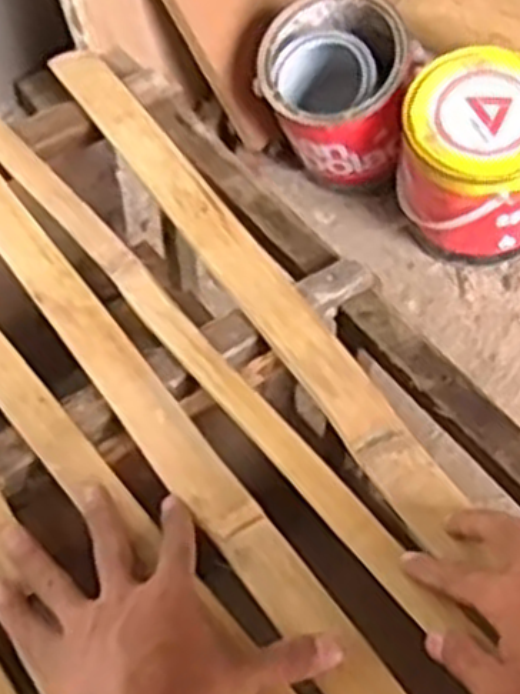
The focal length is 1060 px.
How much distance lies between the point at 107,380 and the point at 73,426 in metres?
0.039

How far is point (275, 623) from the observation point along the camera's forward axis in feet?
1.810

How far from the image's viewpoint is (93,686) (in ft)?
1.463

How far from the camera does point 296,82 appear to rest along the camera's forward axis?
1079mm

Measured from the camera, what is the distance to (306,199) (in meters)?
1.178

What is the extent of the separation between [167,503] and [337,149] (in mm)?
575

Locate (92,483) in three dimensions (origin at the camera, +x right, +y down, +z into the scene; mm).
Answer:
(-95, 78, 598)

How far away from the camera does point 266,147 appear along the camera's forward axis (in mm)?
1190

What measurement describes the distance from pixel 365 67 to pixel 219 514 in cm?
62.7

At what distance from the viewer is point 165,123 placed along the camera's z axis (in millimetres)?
844

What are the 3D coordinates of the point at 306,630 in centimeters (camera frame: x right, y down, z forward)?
(2.4, 14.9, 54.4)

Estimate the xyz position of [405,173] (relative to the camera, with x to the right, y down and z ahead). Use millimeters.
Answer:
(144, -170, 1055)

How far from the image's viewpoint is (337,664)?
1.715ft

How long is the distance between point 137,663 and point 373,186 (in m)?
0.800

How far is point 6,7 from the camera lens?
119.8 cm

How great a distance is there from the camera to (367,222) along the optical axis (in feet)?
3.769
